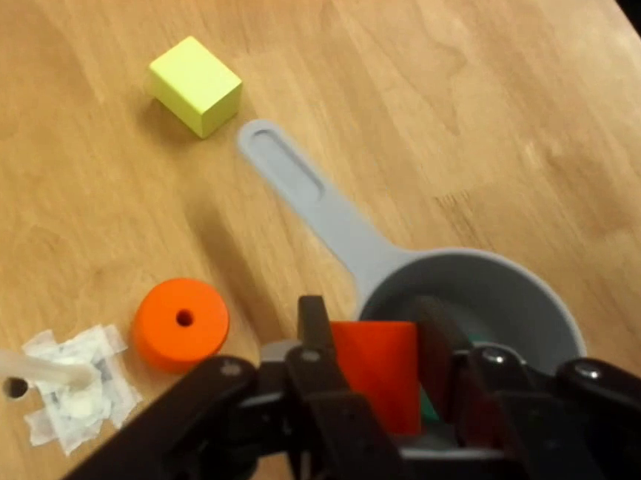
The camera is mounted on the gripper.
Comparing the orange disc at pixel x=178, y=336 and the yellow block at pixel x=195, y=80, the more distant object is the yellow block.
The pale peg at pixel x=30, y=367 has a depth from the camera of 16.3 cm.
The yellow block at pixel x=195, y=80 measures 4.4 cm across.
